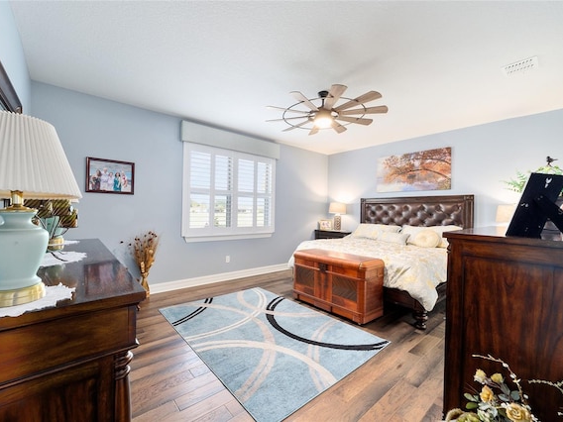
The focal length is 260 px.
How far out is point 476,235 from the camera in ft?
3.74

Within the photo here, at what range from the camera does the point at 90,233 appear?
10.2 feet

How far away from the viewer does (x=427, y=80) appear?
2657 mm

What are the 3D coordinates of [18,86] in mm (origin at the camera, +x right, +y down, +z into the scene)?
(-2159, -1018, 2059)

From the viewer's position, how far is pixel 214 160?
412cm

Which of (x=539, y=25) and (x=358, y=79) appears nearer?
(x=539, y=25)

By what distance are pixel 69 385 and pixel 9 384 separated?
13 cm

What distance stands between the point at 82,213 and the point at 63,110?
1.20 metres

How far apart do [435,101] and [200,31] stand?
275cm

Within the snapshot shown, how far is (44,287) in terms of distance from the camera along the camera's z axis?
735mm

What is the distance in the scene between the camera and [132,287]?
0.81 metres

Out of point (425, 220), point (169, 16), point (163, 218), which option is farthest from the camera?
point (425, 220)

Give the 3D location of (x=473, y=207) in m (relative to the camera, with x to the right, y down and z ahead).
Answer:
(2.88, -0.05, 3.93)

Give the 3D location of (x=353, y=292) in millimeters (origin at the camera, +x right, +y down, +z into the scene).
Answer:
(745, 853, 2692)

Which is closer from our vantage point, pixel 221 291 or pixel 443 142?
pixel 221 291

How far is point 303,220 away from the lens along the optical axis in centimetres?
548

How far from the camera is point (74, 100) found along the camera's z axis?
2974 millimetres

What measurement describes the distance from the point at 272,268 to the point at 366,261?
8.25 ft

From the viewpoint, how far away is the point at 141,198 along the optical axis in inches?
136

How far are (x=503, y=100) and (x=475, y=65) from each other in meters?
1.11

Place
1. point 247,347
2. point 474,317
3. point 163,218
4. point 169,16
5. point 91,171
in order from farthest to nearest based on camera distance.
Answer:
1. point 163,218
2. point 91,171
3. point 247,347
4. point 169,16
5. point 474,317

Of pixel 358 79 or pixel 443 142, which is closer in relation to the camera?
pixel 358 79

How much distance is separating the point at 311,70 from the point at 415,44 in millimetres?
882
